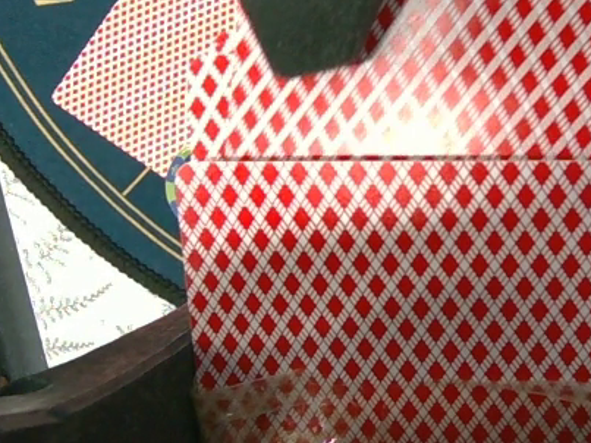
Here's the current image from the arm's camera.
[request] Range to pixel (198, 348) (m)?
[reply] Maybe 0.10 meters.
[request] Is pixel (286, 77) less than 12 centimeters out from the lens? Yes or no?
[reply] yes
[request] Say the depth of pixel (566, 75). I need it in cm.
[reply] It's about 7 centimeters away.
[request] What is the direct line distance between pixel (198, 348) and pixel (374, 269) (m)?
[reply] My estimate is 0.03 meters.
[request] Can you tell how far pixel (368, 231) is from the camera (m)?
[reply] About 0.08 meters.
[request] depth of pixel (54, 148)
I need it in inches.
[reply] About 12 inches.
